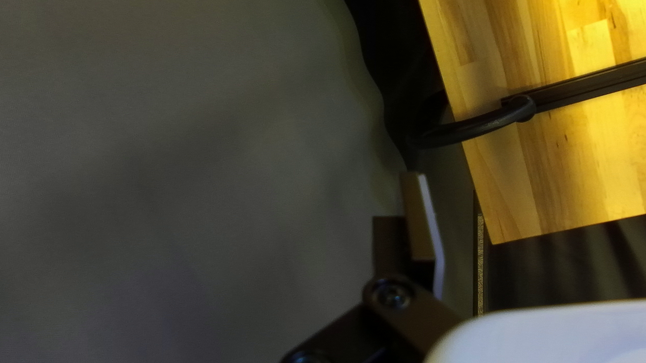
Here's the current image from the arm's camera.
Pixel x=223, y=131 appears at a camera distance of 0.338 m.
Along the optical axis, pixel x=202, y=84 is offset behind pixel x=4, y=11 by 0.089 m.
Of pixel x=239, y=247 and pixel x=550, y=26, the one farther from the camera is pixel x=550, y=26.
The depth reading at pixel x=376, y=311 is 0.100 m.
